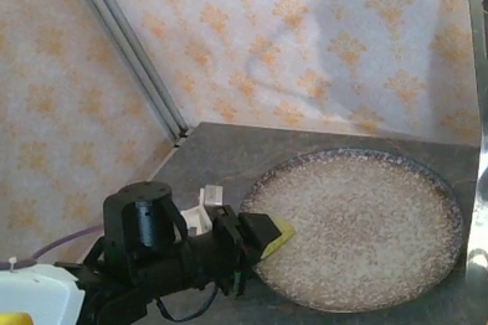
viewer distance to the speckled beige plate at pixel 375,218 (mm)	601
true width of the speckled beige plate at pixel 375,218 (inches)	8
